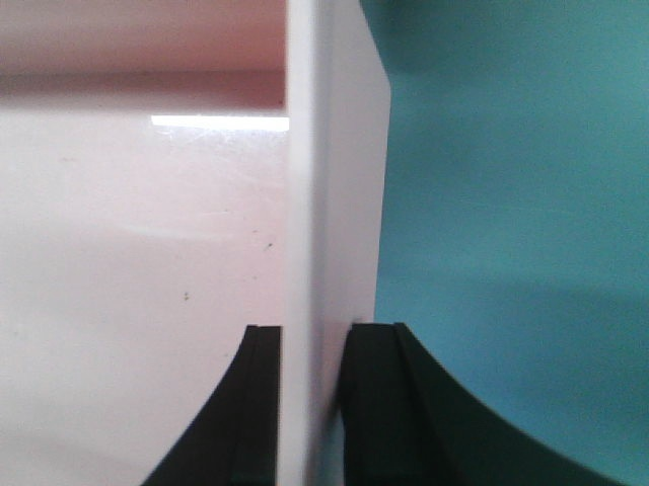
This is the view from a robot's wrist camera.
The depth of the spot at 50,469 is 21.3 cm.
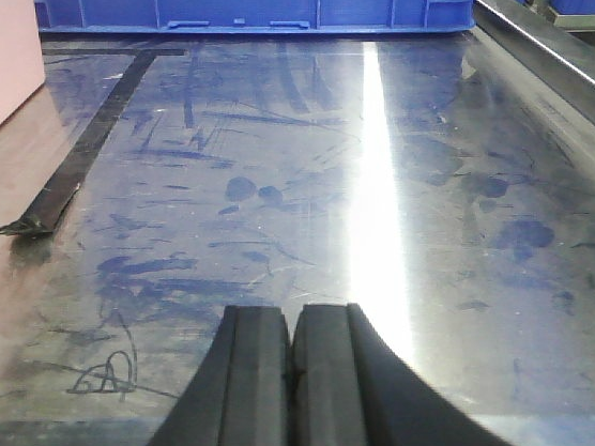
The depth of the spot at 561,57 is 39.7 cm.
